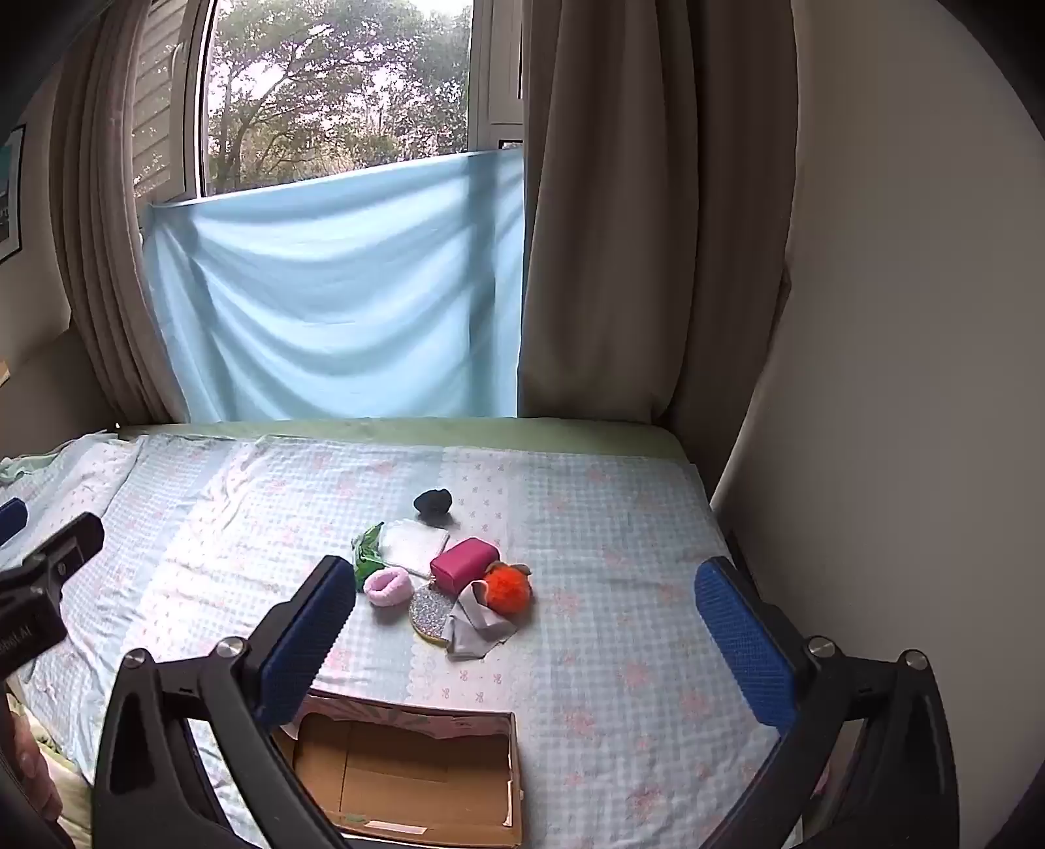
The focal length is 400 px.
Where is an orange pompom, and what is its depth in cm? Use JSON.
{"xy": [509, 591], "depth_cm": 55.2}
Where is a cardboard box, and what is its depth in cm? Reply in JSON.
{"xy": [393, 773], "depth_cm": 36.9}
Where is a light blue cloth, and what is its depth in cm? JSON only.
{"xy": [360, 293], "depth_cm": 96.5}
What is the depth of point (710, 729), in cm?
41.1
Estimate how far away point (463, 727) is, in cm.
39.0
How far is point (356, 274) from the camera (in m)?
0.930
